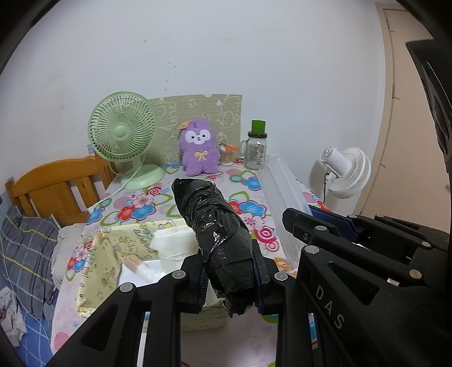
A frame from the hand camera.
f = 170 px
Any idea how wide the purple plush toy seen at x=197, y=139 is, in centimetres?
About 12.5 cm across.
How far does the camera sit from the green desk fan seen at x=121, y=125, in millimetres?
380 mm.
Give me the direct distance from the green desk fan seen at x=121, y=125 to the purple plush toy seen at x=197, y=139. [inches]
Around 10.9 in.
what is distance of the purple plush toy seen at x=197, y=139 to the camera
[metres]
Estimated at 0.592 m.
